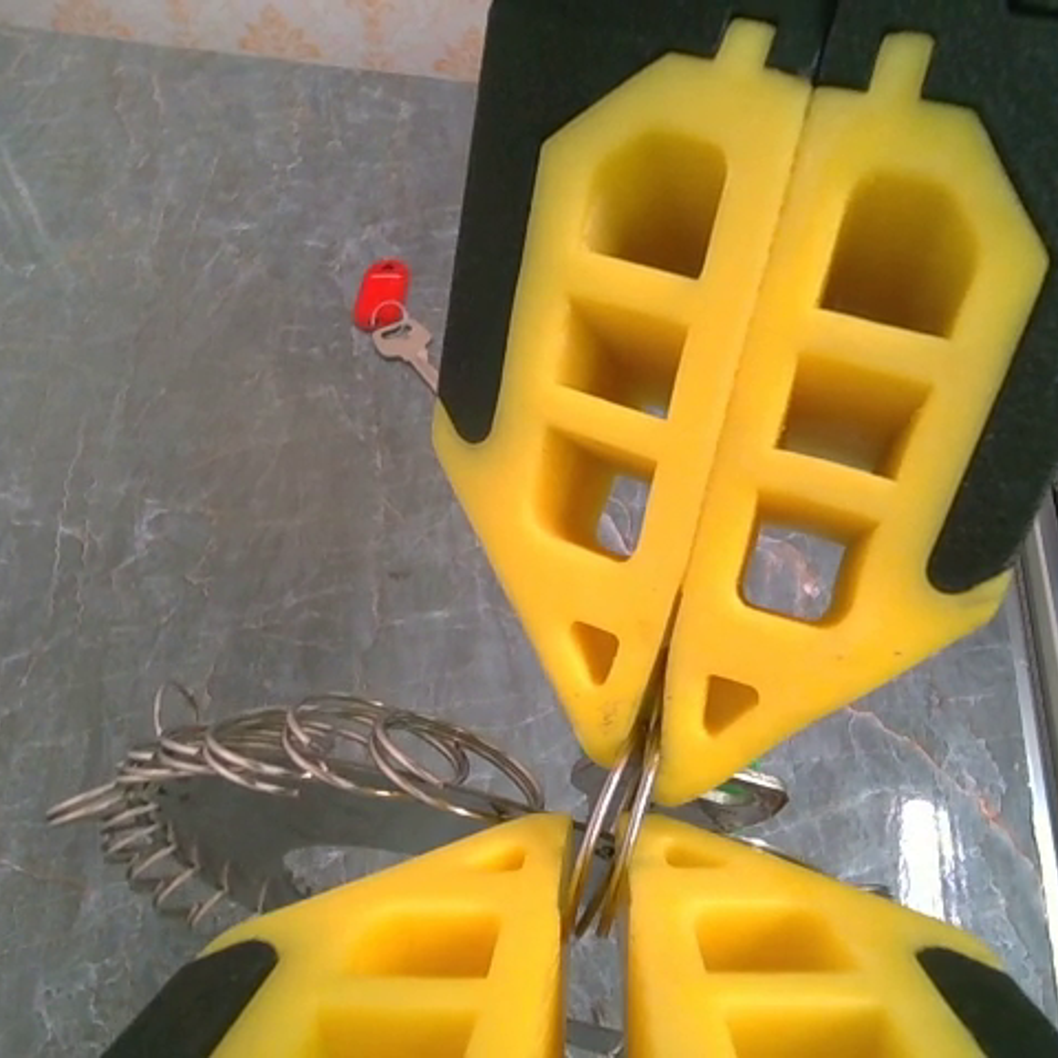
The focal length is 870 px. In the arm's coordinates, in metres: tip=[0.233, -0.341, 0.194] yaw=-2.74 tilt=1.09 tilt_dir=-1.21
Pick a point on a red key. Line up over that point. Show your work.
Red key: at (380, 303)
Where the gripper would land: (560, 1048)
Offset right in the picture ≈ -0.090 m
Offset up in the picture ≈ 0.304 m
Picture right, in the arm's axes = (cos(yaw), sin(yaw)) = (cos(-2.74), sin(-2.74)) = (-0.920, -0.391)
Picture up, in the arm's axes = (-sin(yaw), cos(yaw)) = (0.391, -0.920)
Move = offset right × picture right + offset up × picture up = -0.090 × (-0.920, -0.391) + 0.304 × (0.391, -0.920) = (0.202, -0.244) m
Goal = tip + move = (0.233, -0.341) + (0.202, -0.244) = (0.435, -0.585) m
Distance to move = √(0.202² + (-0.244)²) = 0.317 m
Lined up before the move (within 0.02 m)? 0.317 ≥ 0.02, so no
